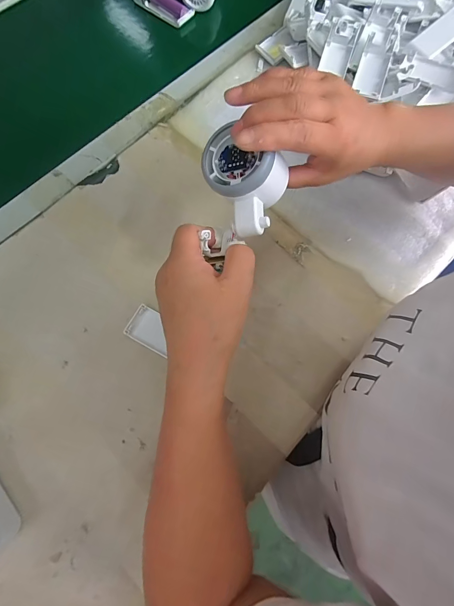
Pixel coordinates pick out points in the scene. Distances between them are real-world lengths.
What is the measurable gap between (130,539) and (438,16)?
2.420 ft

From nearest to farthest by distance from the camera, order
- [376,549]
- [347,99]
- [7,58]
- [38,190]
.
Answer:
[376,549], [347,99], [38,190], [7,58]

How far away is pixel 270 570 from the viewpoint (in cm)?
94.9

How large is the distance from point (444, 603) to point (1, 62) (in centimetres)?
84.2

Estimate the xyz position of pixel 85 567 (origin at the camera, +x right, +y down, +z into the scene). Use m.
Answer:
(-0.131, 0.242, 0.328)

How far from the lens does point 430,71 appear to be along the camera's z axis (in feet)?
1.322

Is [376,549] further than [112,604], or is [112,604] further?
[112,604]

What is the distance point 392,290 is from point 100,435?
1.191 feet

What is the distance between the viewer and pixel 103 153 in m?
0.419

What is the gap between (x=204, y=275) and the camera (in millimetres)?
224

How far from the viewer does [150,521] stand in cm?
23.5

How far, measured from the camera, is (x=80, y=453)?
0.350 meters

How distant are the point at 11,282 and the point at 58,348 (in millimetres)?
102

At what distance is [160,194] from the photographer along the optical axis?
1.328 ft

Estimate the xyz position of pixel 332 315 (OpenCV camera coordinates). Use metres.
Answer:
(0.124, 0.012, 0.383)

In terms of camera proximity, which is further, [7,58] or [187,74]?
[7,58]

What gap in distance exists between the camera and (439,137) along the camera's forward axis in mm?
274

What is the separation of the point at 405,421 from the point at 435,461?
0.025 meters

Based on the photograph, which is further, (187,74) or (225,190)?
(187,74)

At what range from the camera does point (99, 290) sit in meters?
0.386

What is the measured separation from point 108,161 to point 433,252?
0.435m

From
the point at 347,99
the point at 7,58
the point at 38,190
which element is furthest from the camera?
the point at 7,58

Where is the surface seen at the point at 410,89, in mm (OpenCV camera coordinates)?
(234, -273, 384)
